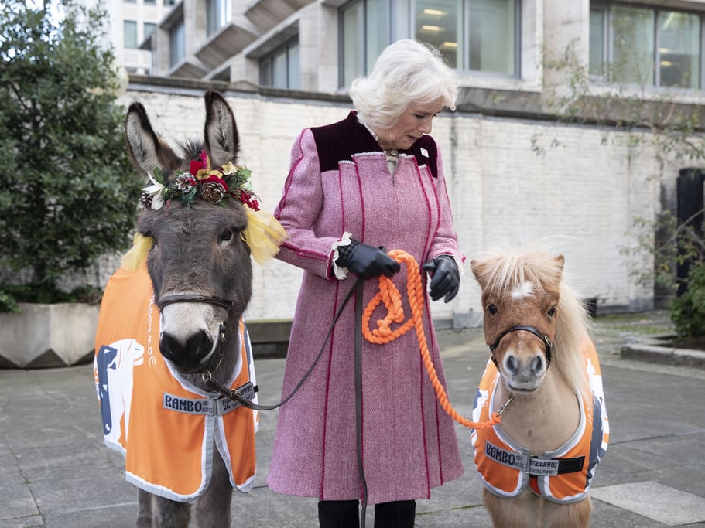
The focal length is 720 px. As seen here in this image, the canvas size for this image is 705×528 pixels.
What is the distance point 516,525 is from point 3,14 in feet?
28.3

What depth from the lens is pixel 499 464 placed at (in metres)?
2.82

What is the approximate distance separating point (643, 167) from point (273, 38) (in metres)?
9.86

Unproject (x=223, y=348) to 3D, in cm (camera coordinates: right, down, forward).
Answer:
(-43, 28, 238)

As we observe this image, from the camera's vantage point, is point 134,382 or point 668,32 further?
point 668,32

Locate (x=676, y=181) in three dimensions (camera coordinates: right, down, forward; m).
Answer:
(6.26, -1.60, 13.75)

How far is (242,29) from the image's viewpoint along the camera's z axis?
20.1 m

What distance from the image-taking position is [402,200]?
8.46 feet

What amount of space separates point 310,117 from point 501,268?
8953mm

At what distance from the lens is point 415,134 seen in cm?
259

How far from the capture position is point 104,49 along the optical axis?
10.4m

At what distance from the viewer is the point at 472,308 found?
1227 centimetres

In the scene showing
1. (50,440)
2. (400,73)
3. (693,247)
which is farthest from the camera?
(693,247)

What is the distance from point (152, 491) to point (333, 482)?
642 mm

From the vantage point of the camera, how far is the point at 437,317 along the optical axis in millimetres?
12049

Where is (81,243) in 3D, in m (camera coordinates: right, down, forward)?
(-3.32, -0.25, 8.90)

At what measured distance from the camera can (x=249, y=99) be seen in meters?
10.9

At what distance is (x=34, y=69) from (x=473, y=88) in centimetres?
815

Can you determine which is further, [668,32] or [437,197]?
[668,32]

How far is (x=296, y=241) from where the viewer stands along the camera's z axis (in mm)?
2493

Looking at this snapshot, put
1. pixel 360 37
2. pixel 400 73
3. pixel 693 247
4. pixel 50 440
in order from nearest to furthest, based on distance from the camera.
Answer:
pixel 400 73 < pixel 50 440 < pixel 693 247 < pixel 360 37

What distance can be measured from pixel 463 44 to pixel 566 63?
12.8ft

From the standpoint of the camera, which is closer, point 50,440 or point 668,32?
point 50,440
